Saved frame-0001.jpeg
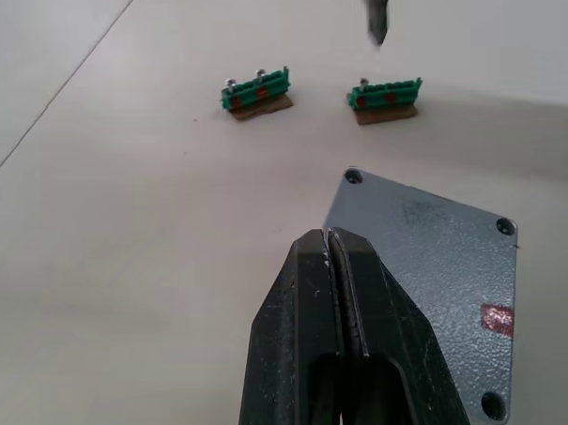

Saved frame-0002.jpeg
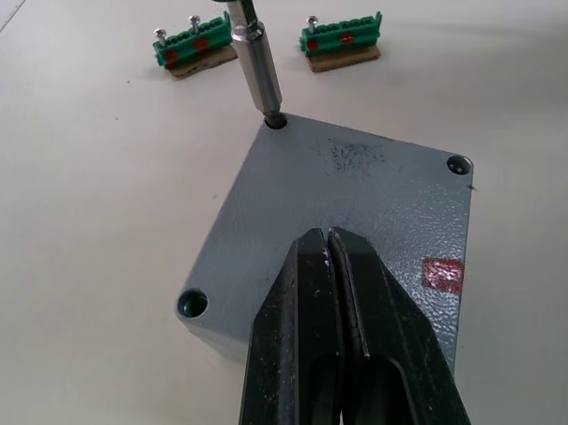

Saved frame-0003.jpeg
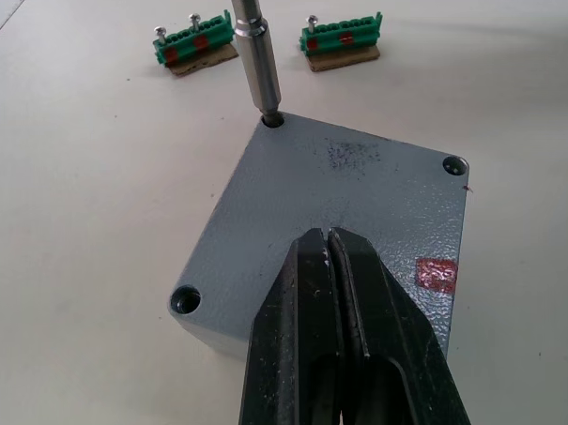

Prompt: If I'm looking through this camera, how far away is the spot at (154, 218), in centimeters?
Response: 17.5 centimeters

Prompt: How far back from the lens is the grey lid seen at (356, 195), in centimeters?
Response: 11.3 centimeters

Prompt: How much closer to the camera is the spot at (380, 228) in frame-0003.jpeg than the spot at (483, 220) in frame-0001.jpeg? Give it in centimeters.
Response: 2.8 centimeters

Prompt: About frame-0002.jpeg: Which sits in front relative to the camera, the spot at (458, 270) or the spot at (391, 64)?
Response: The spot at (458, 270)

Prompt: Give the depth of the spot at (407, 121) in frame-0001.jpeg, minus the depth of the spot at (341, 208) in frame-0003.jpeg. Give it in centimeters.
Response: 14.2 centimeters

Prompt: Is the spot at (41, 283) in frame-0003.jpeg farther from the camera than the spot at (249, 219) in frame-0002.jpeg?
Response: Yep

